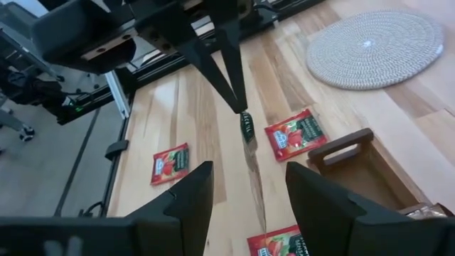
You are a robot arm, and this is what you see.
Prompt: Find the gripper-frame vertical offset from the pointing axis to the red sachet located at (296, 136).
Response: 73 millimetres down.

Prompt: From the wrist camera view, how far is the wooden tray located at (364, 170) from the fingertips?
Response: 223 millimetres.

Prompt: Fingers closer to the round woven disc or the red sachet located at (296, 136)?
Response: The red sachet.

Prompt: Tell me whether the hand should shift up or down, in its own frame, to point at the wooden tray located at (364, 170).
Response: Down.

